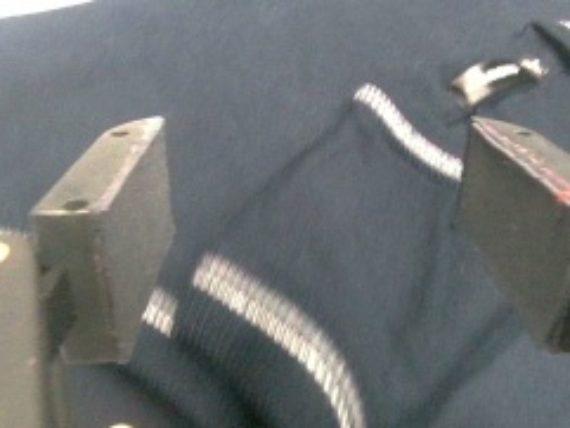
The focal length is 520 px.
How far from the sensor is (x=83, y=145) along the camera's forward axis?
7.36 inches

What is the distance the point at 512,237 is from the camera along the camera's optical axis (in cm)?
9.6

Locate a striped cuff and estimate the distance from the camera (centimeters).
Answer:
(263, 315), 16.3 centimeters

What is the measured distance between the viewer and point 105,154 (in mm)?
96

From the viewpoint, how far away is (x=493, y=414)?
159 millimetres

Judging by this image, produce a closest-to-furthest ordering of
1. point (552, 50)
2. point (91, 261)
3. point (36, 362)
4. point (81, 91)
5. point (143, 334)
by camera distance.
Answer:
point (36, 362) → point (91, 261) → point (143, 334) → point (81, 91) → point (552, 50)

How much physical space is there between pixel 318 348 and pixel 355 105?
11.7 cm

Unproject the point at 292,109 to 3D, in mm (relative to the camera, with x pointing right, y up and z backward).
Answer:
(3, 45, -222)

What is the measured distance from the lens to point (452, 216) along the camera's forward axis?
0.203 metres

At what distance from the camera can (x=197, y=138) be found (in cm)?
20.2

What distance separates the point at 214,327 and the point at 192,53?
129 mm

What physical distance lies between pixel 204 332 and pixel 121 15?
0.504ft

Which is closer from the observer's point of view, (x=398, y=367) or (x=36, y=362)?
(x=36, y=362)

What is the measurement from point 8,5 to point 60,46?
0.052m

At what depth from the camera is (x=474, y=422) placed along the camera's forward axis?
0.513ft

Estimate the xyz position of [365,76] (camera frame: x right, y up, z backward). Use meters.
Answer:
(0.039, 0.066, -0.244)

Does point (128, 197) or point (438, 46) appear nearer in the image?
point (128, 197)

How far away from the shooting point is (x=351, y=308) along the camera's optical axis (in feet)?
0.561
